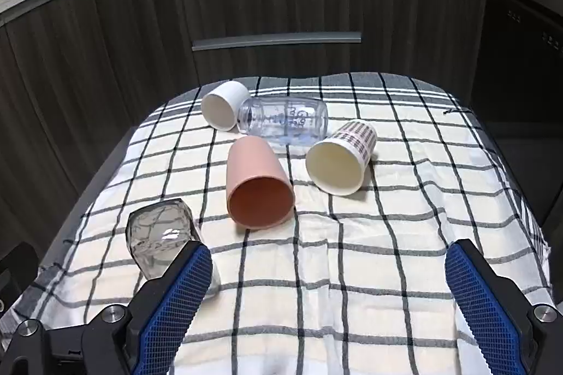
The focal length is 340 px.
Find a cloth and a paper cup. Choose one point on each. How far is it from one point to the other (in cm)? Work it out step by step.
Cloth: pixel (333, 363), depth ≈ 24.4 cm
Paper cup: pixel (337, 161), depth ≈ 39.0 cm
Gap in the image plane ≈ 16.8 cm
Depth gap = 39.0 − 24.4 = 14.6 cm
Straight-line distance = √(gap in the image plane² + depth gap²) = √(16.8² + 14.6²) = 22.3 cm
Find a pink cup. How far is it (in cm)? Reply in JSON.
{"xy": [261, 198], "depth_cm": 37.6}
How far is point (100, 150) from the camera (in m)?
1.085
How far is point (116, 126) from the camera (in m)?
1.189
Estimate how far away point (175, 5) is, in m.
0.982
